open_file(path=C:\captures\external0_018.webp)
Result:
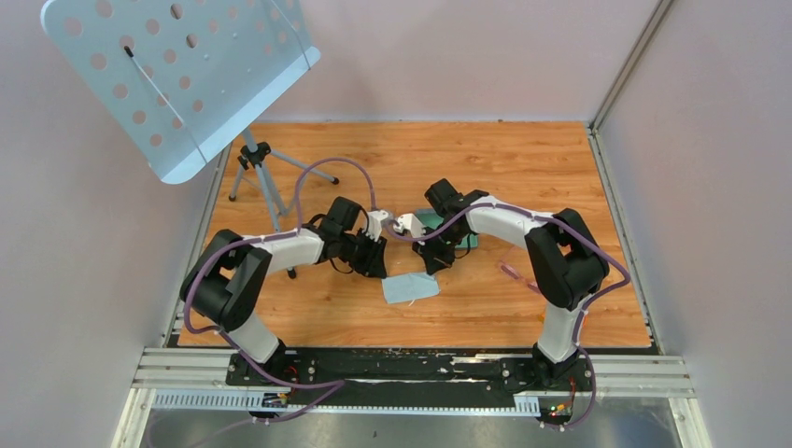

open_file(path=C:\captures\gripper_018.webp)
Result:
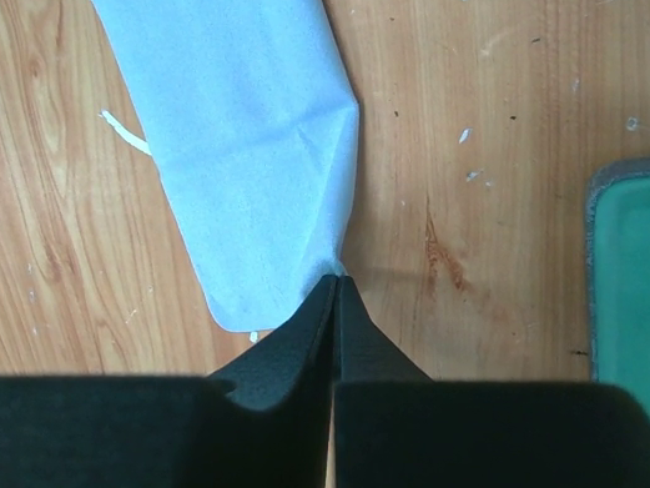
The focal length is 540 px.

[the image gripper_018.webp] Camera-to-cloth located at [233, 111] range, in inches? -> around 6.2 inches
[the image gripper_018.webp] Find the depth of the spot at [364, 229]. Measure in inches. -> around 6.2 inches
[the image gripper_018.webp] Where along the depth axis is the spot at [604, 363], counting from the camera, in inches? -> around 5.3 inches
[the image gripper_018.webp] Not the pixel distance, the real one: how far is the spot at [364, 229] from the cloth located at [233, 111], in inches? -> around 2.0 inches
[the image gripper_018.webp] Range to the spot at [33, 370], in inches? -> around 9.1 inches
